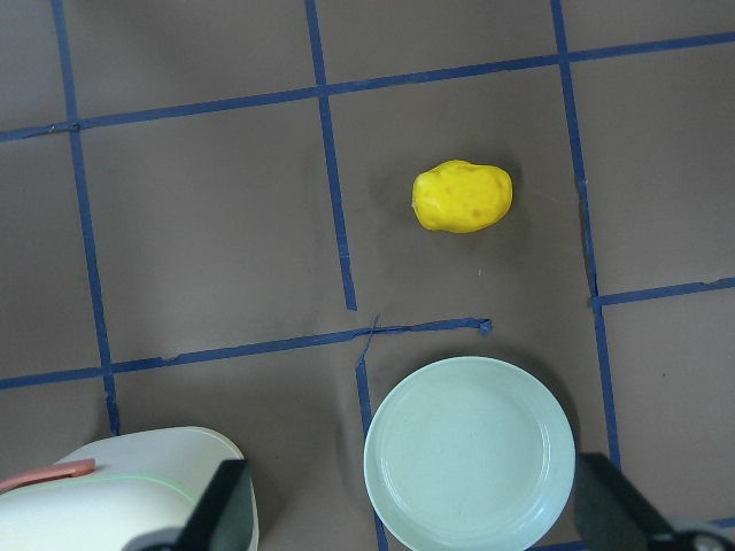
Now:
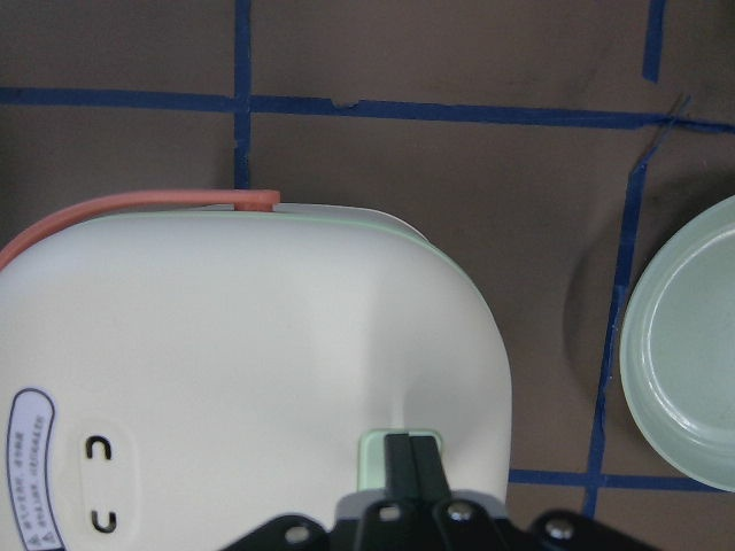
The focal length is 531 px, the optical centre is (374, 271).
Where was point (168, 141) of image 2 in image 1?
[64, 400]
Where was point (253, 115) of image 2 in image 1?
[115, 375]
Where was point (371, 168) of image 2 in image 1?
[193, 393]
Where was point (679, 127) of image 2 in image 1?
[378, 334]
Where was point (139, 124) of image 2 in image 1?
[45, 393]
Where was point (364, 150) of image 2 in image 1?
[187, 384]
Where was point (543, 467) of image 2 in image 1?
out of view
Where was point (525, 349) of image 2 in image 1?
[318, 491]
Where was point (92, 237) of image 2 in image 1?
out of view
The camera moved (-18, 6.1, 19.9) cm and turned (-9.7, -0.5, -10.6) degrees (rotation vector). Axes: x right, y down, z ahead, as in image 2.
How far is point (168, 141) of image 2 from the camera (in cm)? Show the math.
Same point in image 1: (64, 400)
Lens distortion: small
With the camera's turn undone = (64, 400) rotated by (9.7, 0.5, 10.6) degrees = (66, 251)
Parallax in y = 251 - 141 = 110 px
Pixels from centre = 251 - 271 = -20 px
Depth = (focal length · move down - pixels from centre · move ahead) / parallax = (531 · 6.1 - (-20) · 19.9) / 110 = (3239.1 - (-398)) / 110 = 3637.1 / 110 = 33.1 cm
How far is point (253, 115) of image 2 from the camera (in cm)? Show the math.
Same point in image 1: (115, 375)
Lens distortion: small
With the camera's turn undone = (115, 375) rotated by (9.7, 0.5, 10.6) degrees = (117, 236)
Parallax in x = 117 - 253 = -136 px
Pixels from centre = 117 - 374 = -257 px
Depth = (focal length · move right - pixels from centre · move ahead) / parallax = (531 · (-18) - (-257) · 19.9) / (-136) = (-9558 - (-5114.3)) / (-136) = -4443.7 / (-136) = 32.7 cm
